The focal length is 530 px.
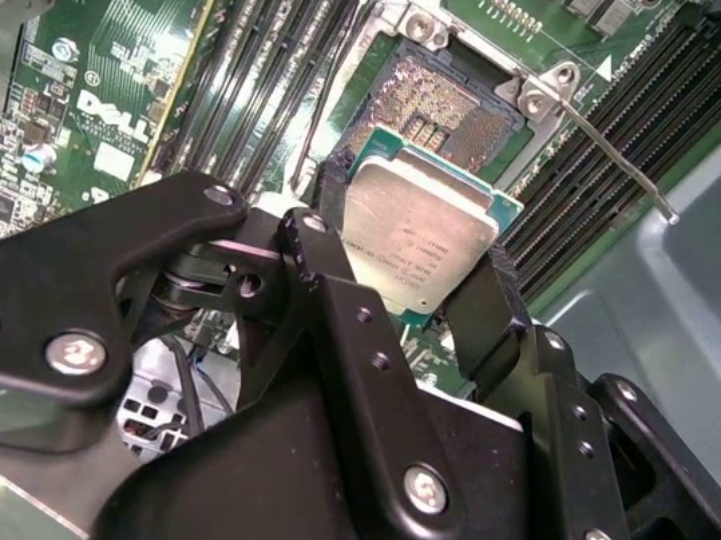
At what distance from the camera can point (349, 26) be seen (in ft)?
0.553

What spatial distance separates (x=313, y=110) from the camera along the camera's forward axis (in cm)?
18.5

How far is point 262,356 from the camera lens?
10.6cm

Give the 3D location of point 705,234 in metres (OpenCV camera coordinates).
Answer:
(0.120, -0.012, 0.180)

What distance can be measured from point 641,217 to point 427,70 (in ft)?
0.342

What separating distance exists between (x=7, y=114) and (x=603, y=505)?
0.223 m

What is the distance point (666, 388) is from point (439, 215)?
9.3 centimetres

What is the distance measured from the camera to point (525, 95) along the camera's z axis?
173 millimetres

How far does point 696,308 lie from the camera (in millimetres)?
169

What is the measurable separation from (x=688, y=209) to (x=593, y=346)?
0.062 metres

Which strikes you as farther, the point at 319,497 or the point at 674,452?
the point at 674,452

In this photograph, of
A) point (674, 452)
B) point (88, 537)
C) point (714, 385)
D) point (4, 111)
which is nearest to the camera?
point (88, 537)

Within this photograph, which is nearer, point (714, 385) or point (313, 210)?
point (313, 210)

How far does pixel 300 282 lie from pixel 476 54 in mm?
114

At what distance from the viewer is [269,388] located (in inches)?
3.92

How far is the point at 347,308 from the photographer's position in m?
0.088

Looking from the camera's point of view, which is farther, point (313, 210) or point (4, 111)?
point (4, 111)

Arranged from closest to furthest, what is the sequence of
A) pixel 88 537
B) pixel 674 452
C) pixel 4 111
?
pixel 88 537 < pixel 674 452 < pixel 4 111

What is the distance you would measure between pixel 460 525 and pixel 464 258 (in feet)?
0.315

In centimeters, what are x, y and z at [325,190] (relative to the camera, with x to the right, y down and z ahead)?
(-0.9, -2.1, 13.6)

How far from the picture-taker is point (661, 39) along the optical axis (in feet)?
0.543

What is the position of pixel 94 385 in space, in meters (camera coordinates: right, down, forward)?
(-0.030, 0.013, 0.061)

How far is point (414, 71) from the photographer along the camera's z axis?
17.4 centimetres
